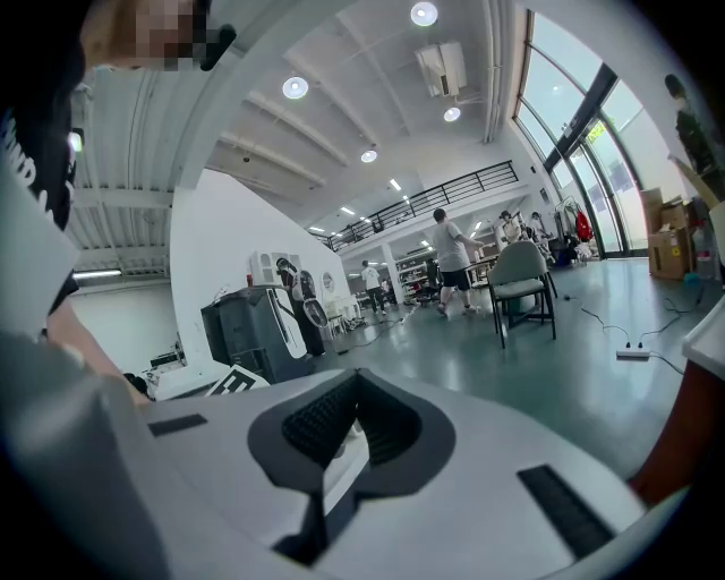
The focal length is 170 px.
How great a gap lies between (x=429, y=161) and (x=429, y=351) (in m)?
6.67

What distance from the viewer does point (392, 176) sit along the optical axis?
6020 mm

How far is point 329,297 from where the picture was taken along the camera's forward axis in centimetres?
411.3

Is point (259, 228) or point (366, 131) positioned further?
point (366, 131)

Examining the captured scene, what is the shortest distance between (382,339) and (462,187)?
17.996ft

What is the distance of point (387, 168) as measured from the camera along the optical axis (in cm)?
593.4

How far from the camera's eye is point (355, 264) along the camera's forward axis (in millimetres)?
7296

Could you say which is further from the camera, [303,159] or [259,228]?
[303,159]

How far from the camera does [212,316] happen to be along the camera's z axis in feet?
4.54

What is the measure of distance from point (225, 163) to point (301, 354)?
6.78m

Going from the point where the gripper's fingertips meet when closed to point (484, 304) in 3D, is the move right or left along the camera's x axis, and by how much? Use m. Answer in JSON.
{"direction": "right", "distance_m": 2.074}

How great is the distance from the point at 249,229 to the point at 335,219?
6.26 metres

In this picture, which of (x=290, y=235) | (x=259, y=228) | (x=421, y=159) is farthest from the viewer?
(x=421, y=159)

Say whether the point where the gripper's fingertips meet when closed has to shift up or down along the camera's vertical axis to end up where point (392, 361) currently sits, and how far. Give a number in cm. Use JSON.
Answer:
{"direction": "down", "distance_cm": 69.7}

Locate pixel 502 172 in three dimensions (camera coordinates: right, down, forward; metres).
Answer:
(4.512, -3.640, 3.928)

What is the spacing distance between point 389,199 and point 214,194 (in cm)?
759.8

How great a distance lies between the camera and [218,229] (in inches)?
85.21

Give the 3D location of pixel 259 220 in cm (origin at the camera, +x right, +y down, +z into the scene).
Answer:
(-203.6, -132.6, 301.5)

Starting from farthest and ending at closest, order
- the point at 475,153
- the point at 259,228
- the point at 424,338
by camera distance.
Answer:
the point at 475,153 > the point at 259,228 > the point at 424,338

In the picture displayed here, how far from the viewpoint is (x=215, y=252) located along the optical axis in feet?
6.73

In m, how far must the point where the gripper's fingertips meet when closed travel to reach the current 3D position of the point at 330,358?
2.23

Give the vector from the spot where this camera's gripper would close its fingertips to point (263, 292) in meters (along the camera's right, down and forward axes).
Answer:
(-0.916, 0.009, 1.374)

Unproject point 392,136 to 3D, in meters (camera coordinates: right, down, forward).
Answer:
(1.123, -5.417, 4.954)

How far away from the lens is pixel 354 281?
24.317 ft

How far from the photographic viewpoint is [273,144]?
4390mm

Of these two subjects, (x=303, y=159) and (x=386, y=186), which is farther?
(x=386, y=186)

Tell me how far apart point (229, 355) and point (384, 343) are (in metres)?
1.80
